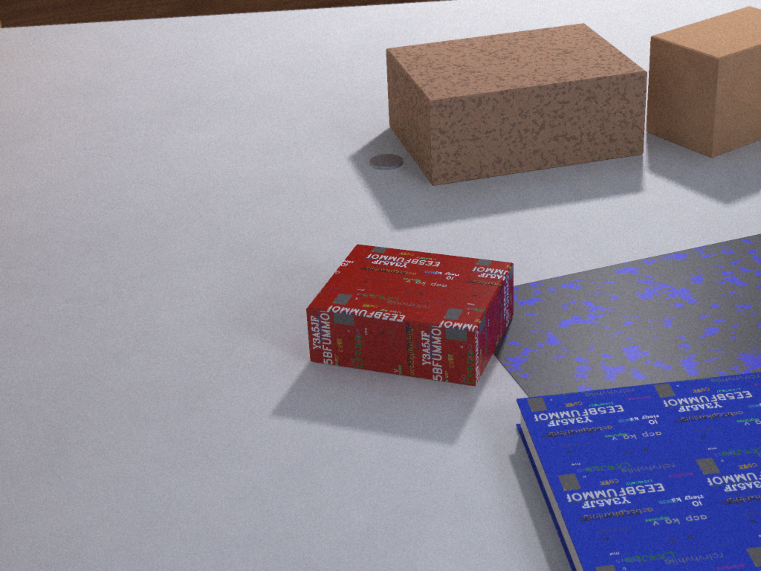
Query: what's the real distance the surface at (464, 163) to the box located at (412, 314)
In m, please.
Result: Around 0.216m.
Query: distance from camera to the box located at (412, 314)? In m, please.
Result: Around 0.642m.
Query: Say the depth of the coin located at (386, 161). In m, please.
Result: Around 0.869m.
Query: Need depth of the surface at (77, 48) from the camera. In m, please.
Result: Around 1.097m.
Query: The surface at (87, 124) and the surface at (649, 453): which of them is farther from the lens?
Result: The surface at (87, 124).
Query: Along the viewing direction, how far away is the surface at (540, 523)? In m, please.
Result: Around 0.553m.
